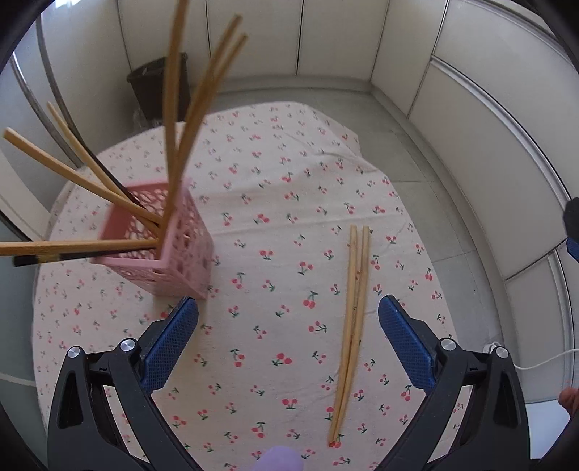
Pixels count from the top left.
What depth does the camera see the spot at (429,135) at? 66 cm
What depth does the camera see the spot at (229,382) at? 17 cm
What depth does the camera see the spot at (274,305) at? 21 cm
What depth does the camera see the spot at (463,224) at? 61 cm
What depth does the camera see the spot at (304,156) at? 30 cm
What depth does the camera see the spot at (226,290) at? 22 cm
